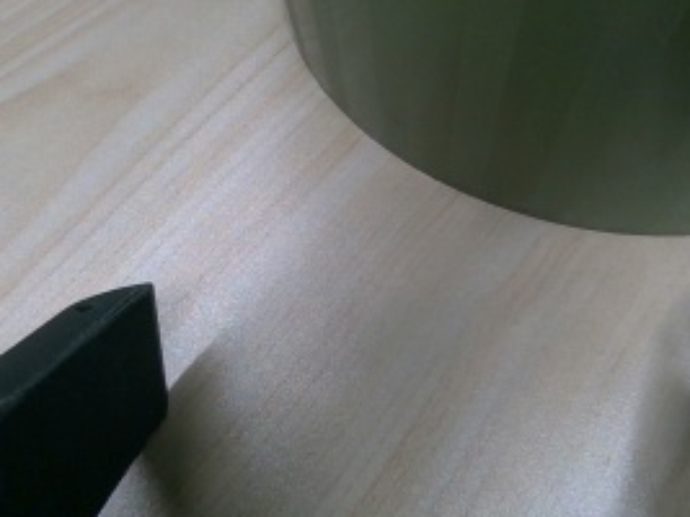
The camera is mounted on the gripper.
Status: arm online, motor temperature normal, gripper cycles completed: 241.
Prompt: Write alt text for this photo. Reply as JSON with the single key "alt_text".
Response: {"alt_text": "Close view of a pale wood-grain surface with the curved base of a green object at the top right and a black gripper finger at the lower left"}

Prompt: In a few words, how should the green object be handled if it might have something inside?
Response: Keep it upright and move slowly.

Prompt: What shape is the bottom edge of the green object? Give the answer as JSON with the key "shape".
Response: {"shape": "curved"}

Prompt: Verify: the spot at pixel <334, 298> has smaller depth from the camera than the bin wall @ <616, 89>.
Response: no

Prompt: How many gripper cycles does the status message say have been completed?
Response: The status message says 241 gripper cycles have been completed.

Prompt: Who's farther from the camera here, the spot at pixel <608, 334> or the spot at pixel <670, 81>?
Response: the spot at pixel <608, 334>

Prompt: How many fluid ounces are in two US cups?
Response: There are 16 US fluid ounces in two US cups.

